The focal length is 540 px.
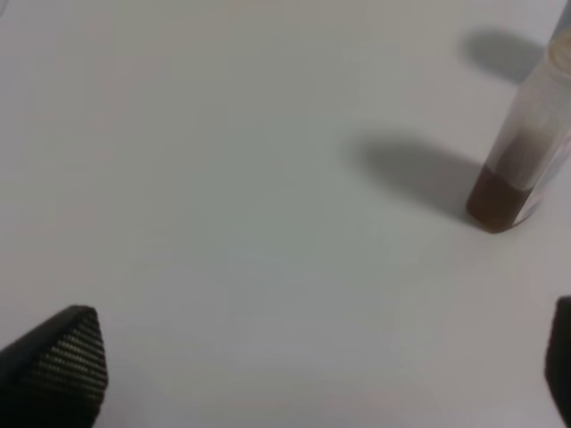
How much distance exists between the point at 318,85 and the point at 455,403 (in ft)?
0.920

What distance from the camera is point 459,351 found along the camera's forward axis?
311 millimetres

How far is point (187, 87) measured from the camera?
1.518 ft

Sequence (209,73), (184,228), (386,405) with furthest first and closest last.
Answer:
(209,73) → (184,228) → (386,405)

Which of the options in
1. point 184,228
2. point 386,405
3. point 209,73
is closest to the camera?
point 386,405

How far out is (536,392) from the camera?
29.5cm

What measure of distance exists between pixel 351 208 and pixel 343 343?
10.3 cm

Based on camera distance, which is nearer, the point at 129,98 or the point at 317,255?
the point at 317,255

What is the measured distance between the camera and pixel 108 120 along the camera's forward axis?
0.435 metres

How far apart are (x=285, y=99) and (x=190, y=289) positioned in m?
0.194

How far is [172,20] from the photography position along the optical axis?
0.529 metres

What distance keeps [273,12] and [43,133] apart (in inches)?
9.81

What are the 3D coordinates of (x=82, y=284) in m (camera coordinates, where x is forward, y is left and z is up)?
(0.338, 0.125, -0.046)

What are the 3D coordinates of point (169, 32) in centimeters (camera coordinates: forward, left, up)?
(51.5, 10.8, 16.8)

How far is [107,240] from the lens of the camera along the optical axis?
0.361 meters

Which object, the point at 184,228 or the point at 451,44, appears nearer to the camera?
the point at 184,228

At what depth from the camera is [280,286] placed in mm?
338

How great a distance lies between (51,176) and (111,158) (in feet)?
0.143

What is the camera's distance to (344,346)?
313 mm

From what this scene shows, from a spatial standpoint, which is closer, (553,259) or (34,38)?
(553,259)

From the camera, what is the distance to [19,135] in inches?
16.70

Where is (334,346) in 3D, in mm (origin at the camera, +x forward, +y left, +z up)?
(313, -29, -78)

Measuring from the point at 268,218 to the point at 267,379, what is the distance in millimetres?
114
